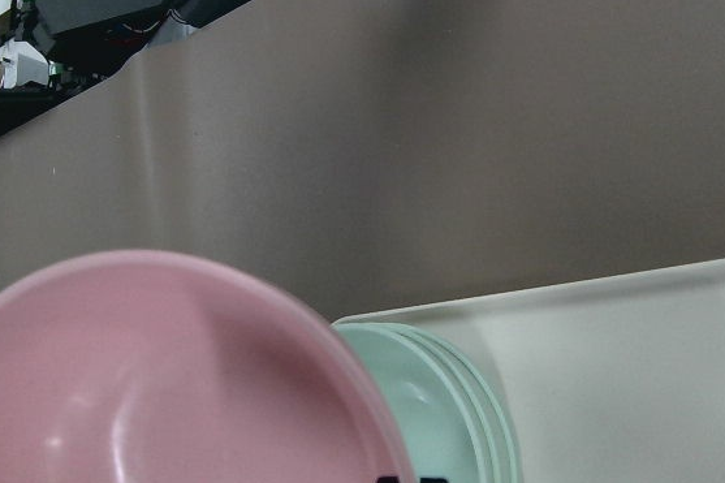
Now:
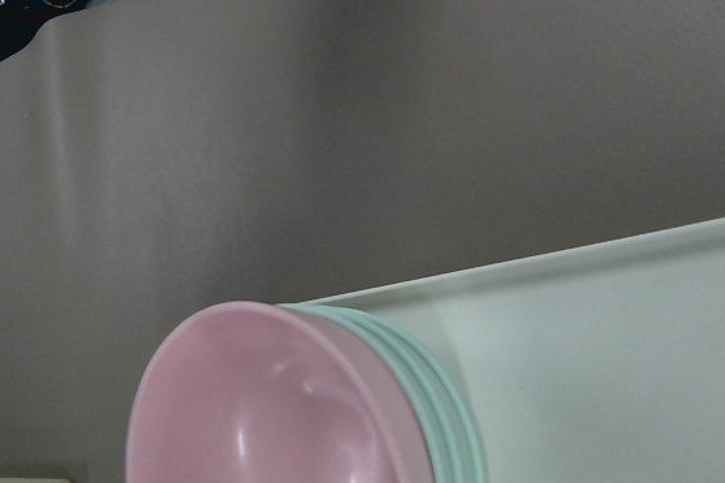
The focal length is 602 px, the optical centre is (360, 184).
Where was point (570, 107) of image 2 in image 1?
[600, 153]
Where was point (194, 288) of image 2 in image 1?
hidden
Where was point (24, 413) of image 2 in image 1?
hidden
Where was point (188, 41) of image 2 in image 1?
[261, 76]
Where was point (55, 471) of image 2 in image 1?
hidden
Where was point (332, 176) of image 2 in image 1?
[391, 204]
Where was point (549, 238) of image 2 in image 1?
[580, 268]
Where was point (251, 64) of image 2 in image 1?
[319, 100]
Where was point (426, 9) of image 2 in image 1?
[474, 59]
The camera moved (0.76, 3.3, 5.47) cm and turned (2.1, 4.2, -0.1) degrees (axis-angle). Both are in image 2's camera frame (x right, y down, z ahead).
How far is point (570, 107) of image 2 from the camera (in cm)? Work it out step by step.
Match in image 1: (600, 153)
Lens distortion: small
Without the rotation = (600, 153) rotated by (-2.1, -4.2, 0.1) degrees = (550, 176)
Disparity in y = 176 - 107 = 69 px
Pixels from centre = 176 - 184 = -8 px
Depth = (focal length × move down - pixels from centre × move ahead) / disparity = (602 × 3.3 - (-8) × 5.47) / 69 = (1986.6 - (-43.76)) / 69 = 2030.36 / 69 = 29.4 cm
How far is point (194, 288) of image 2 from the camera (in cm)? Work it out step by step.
Match in image 1: hidden, so can't triangulate
Depth by eye ≈ 38.1 cm
